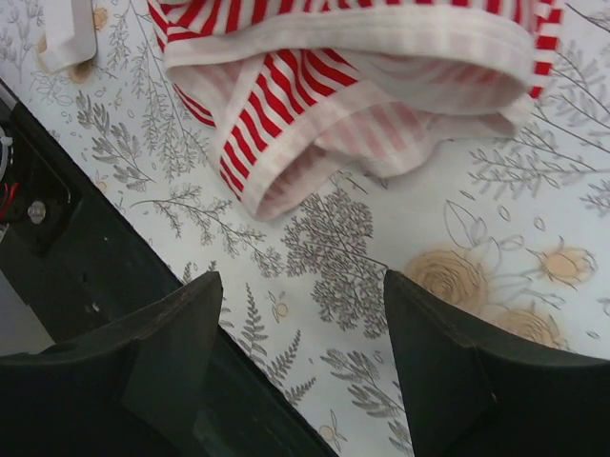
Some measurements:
What's the camera's distance to pixel x=87, y=384 (cm)?
Answer: 5.9 centimeters.
What's the camera's distance to pixel x=408, y=204 (cm)?
Answer: 19.6 centimeters.
What's the camera's distance to pixel x=147, y=427 (cm)?
Answer: 8.1 centimeters.
What's the camera's distance to pixel x=210, y=325 (cm)?
Answer: 13.1 centimeters.
What's the camera's distance to pixel x=551, y=14 (cm)?
Answer: 14.4 centimeters.
